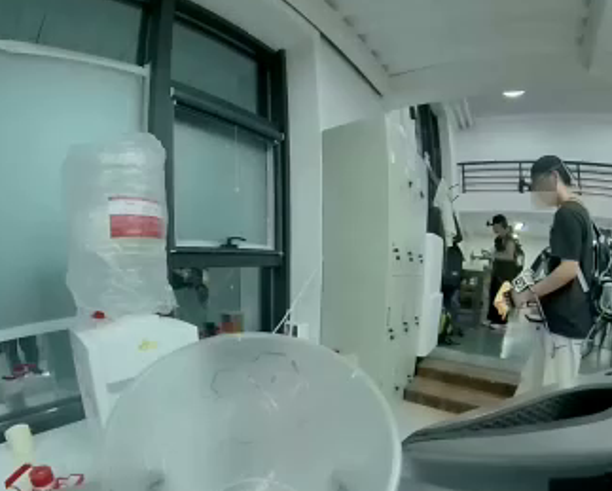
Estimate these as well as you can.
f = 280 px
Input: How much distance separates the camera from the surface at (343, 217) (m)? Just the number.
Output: 1.74
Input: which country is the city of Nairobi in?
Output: Nairobi is in Kenya.
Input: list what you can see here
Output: Windows, a plastic-wrapped jug on a white stand, a large translucent container, pale lockers, brown steps, a black railing and people in caps.
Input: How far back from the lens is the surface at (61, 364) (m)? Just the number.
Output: 0.87
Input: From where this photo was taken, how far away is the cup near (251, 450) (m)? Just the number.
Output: 0.08
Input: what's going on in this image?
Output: It's a wide-angle indoor view with a big translucent round container up front, a plastic-wrapped water jug on a white dispenser by the windows, and people in dark shirts and caps standing on the right near some lockers and steps.
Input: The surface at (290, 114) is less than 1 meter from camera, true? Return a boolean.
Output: False
